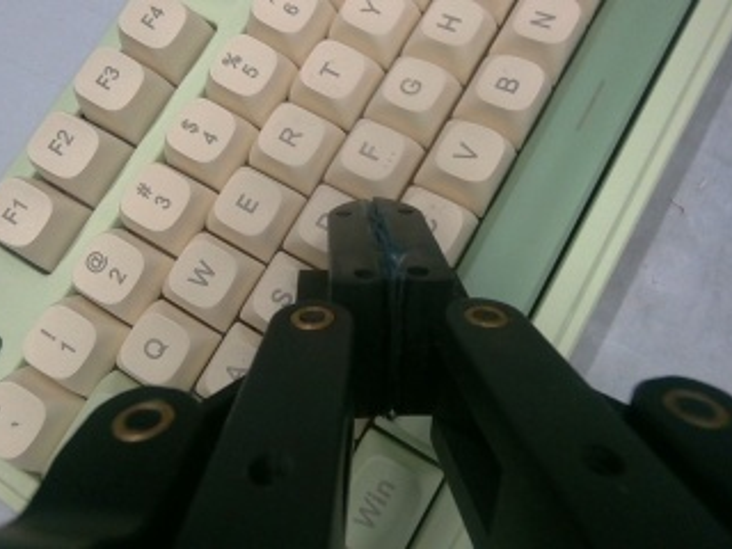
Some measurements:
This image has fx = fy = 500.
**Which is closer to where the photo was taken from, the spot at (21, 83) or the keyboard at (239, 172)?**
keyboard at (239, 172)

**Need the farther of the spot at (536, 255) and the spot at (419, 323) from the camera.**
spot at (536, 255)

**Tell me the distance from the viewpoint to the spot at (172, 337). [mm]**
105

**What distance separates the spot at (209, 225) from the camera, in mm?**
115

